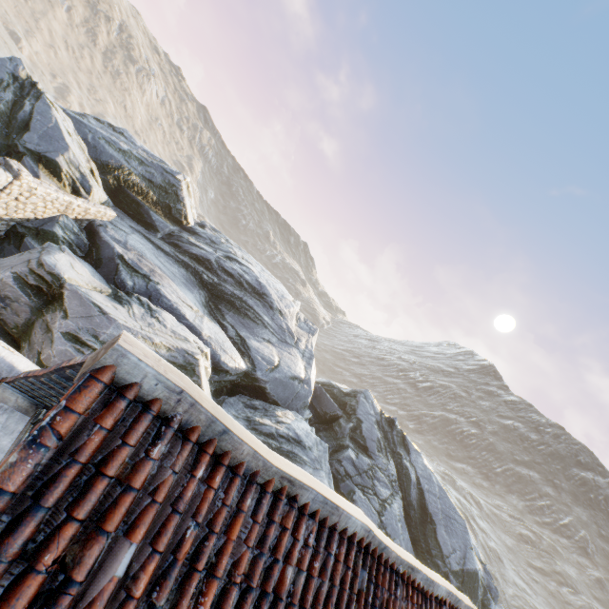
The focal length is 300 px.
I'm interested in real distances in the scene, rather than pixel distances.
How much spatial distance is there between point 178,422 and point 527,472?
316ft

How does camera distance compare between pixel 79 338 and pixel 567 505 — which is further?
pixel 567 505

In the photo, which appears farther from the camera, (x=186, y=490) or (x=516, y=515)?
(x=516, y=515)

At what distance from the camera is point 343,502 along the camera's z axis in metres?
3.33

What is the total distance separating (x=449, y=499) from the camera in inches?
779

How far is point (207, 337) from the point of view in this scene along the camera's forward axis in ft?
44.4

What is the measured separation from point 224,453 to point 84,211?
1477cm

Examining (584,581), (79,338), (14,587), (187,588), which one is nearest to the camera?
(14,587)

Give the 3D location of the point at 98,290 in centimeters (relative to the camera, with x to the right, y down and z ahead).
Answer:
(-717, -48, 1059)

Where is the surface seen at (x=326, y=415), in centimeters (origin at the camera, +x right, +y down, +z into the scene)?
(157, 779, 2139)

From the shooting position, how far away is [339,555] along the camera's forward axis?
10.3 ft

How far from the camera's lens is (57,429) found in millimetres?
1627

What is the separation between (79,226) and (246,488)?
15328 millimetres

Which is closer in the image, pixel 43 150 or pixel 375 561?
pixel 375 561

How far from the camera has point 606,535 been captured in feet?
210

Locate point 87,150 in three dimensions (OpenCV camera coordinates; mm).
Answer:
(-10906, -7708, 15273)

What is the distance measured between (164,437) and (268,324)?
683 inches

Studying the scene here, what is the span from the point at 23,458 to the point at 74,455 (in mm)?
217

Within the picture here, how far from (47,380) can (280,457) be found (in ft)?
8.03

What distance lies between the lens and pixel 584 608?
42.8 meters

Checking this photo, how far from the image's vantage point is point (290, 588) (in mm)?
2643

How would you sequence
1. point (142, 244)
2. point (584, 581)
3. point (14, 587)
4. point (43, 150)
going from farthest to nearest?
point (584, 581) → point (142, 244) → point (43, 150) → point (14, 587)

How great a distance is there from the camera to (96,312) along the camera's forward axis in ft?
27.3
